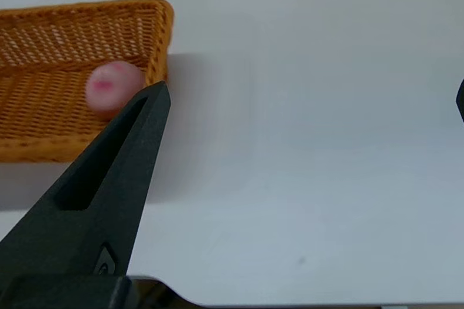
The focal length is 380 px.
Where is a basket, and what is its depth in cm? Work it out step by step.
Location: (19, 71)
Opposite edges: (33, 7), (41, 162)
Apparent size = √((41 − 33)² + (162 − 7)²) = 155 px
Physical size ≈ 17.2 cm
Depth = focal length × physical size / apparent size = 380 × 17.2 / 155 = 42.2 cm
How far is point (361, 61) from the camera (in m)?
0.431
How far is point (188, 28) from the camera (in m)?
0.495
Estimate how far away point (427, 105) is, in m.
0.387
